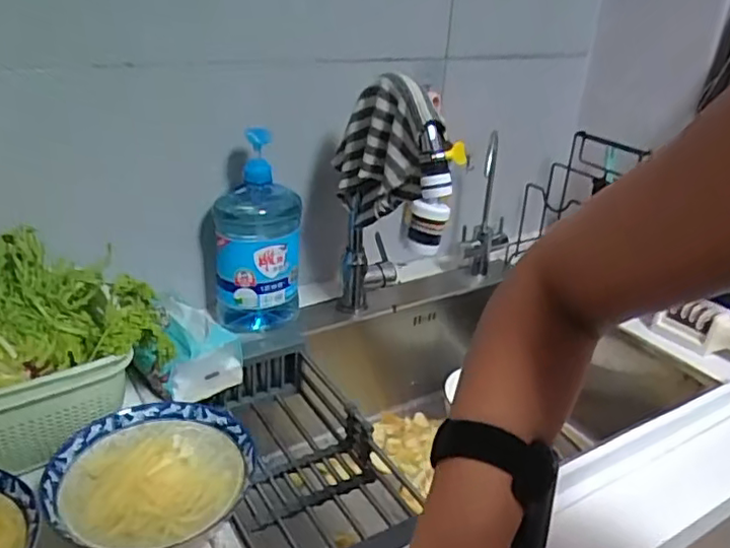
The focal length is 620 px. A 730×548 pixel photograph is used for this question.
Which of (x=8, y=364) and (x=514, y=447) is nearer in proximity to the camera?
(x=514, y=447)

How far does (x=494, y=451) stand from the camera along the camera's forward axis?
1.176 ft

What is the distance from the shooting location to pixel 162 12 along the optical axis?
1.854 feet

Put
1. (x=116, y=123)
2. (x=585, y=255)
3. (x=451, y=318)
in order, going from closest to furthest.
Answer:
1. (x=585, y=255)
2. (x=116, y=123)
3. (x=451, y=318)

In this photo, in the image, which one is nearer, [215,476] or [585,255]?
[585,255]

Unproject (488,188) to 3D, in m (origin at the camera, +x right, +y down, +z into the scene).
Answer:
(0.195, -0.135, 0.982)

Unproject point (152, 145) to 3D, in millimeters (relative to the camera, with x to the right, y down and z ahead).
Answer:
(-339, -205, 992)

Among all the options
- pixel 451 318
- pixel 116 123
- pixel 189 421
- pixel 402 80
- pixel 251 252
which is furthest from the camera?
pixel 451 318

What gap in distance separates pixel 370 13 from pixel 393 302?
1.425 ft

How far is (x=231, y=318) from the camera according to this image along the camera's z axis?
2.846 feet

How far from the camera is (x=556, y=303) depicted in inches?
13.66

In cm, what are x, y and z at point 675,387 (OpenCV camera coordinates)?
(42.4, 15.4, 84.8)

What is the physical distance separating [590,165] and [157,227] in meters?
0.81

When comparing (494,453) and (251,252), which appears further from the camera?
(251,252)

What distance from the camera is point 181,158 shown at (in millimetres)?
1047

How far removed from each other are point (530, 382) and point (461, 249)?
2.183 ft

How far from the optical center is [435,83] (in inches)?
37.28

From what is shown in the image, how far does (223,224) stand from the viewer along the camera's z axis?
771 millimetres

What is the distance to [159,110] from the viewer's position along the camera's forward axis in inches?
33.67

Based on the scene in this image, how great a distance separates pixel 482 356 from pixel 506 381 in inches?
0.91

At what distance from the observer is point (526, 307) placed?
35.0cm

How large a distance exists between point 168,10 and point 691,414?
690 millimetres

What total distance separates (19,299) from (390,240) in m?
0.55
